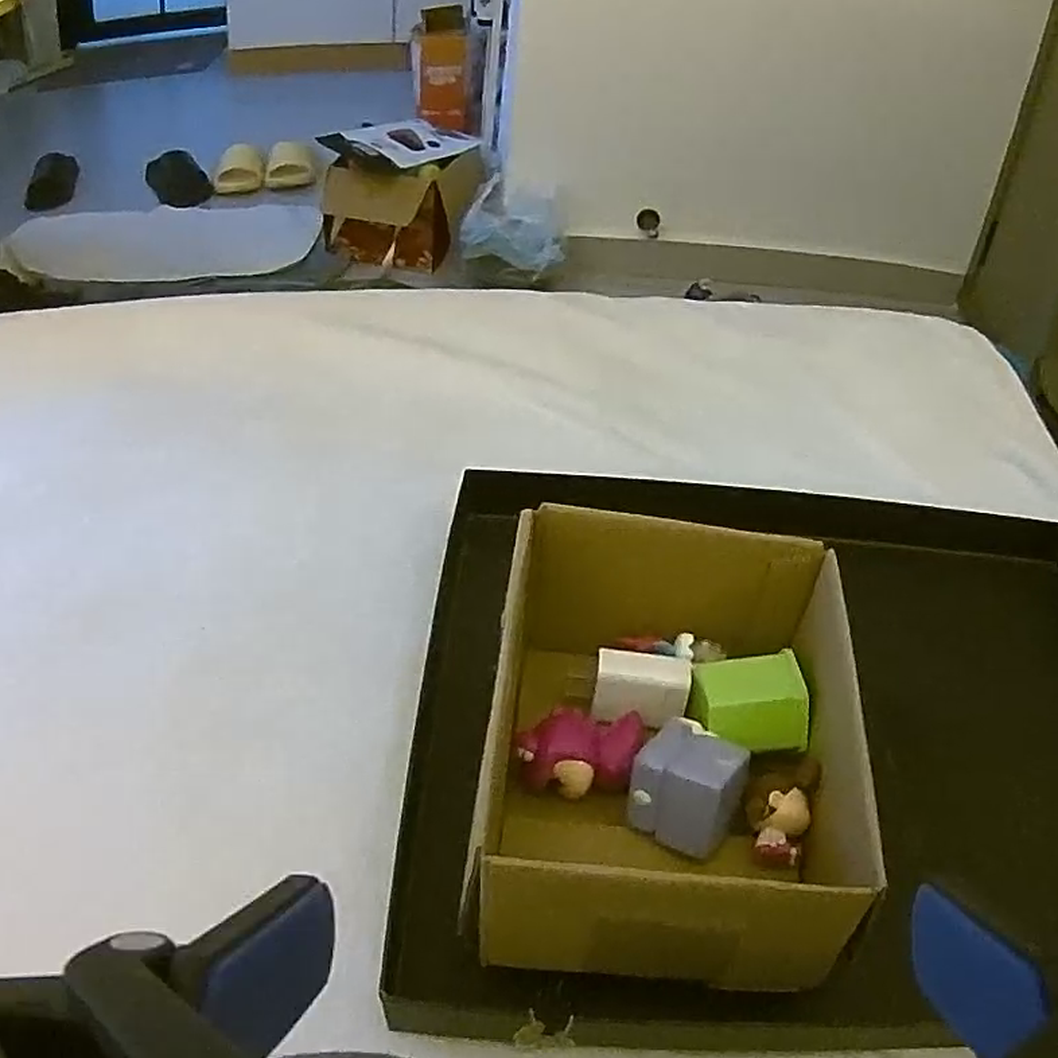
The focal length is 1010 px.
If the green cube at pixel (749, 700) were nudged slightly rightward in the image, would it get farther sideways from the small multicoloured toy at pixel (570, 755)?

yes

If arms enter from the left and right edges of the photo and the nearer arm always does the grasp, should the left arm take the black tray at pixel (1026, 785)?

no

